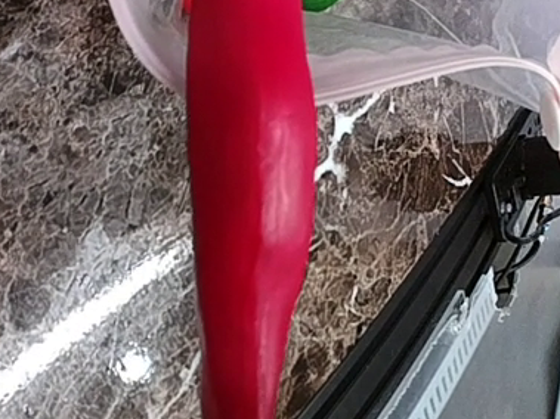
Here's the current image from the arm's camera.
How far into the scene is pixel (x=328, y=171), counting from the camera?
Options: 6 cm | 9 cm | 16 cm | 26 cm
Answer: 26 cm
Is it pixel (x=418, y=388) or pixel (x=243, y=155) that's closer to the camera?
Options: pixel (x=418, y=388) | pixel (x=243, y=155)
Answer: pixel (x=243, y=155)
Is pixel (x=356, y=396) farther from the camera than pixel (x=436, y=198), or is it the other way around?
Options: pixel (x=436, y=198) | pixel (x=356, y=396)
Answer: pixel (x=436, y=198)
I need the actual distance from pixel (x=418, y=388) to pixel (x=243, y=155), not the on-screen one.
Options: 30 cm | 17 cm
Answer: 30 cm
